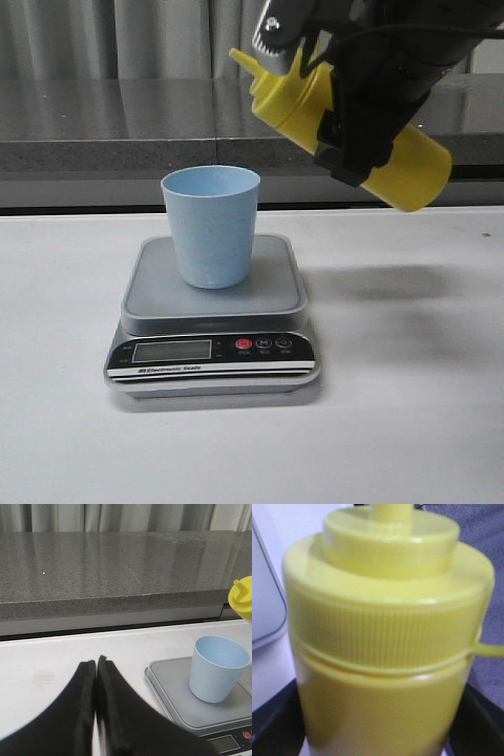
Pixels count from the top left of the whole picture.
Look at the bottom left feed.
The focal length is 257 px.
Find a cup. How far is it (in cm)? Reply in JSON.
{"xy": [217, 674], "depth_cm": 35.6}
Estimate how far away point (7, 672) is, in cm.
48.9
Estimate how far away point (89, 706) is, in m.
0.085
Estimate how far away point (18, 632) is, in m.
0.573
